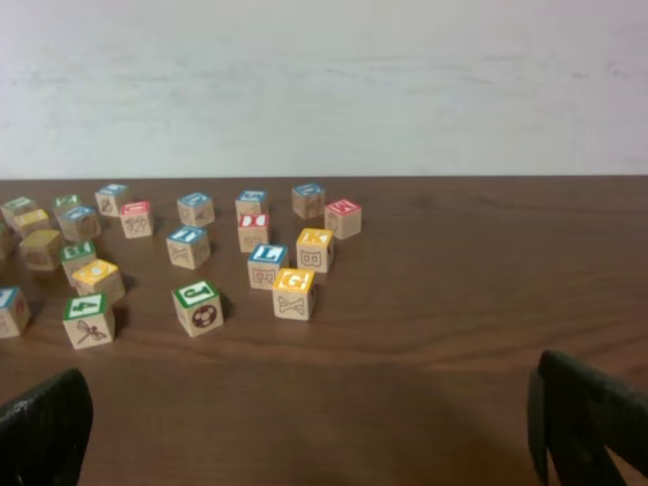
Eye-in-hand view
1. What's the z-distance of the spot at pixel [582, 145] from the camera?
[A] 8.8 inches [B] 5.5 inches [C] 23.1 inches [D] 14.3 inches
C
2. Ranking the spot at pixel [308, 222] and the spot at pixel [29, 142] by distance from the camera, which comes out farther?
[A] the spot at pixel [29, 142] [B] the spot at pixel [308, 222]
A
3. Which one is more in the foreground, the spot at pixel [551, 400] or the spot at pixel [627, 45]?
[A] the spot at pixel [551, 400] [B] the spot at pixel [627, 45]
A
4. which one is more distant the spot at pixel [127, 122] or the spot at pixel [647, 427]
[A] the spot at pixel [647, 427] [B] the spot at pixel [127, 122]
B
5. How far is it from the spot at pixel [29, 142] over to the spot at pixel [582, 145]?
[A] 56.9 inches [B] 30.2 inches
B
